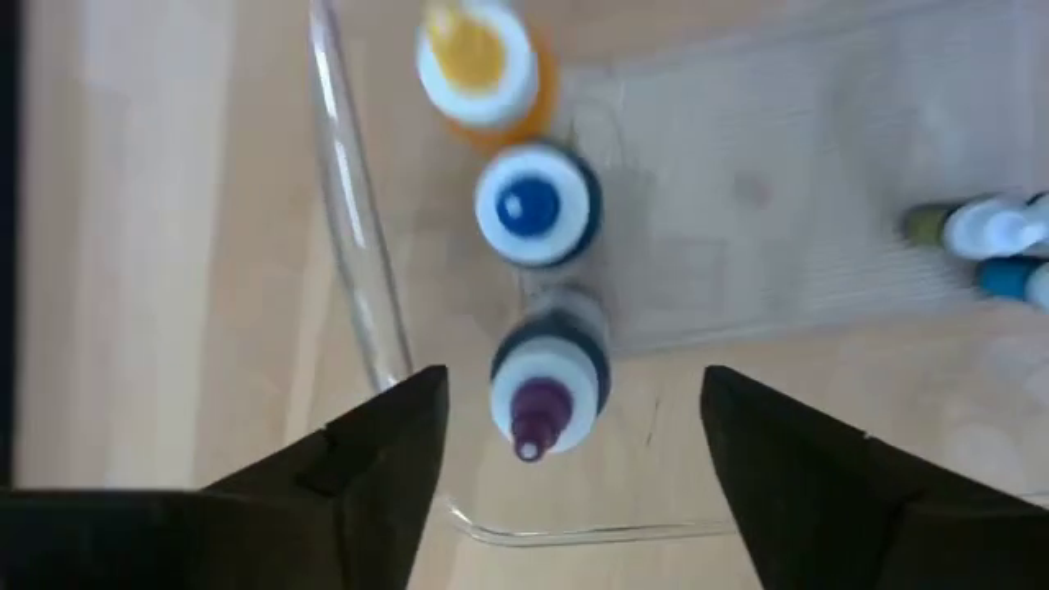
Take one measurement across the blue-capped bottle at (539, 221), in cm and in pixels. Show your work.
Real size ≈ 3.0 cm
Edge pixels: (539, 143), (539, 267)
Apparent size = 267 − 143 = 124 px
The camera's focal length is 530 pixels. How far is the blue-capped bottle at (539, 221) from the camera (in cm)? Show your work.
Depth = focal length × real size ÷ apparent size = 530 × 3.0 ÷ 124 = 12.8 cm
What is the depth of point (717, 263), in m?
0.216
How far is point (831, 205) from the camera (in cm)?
20.7
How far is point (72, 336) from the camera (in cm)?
25.9
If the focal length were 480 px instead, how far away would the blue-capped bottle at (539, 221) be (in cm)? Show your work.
Depth = focal length × real size ÷ apparent size = 480 × 3.0 ÷ 124 = 11.6 cm
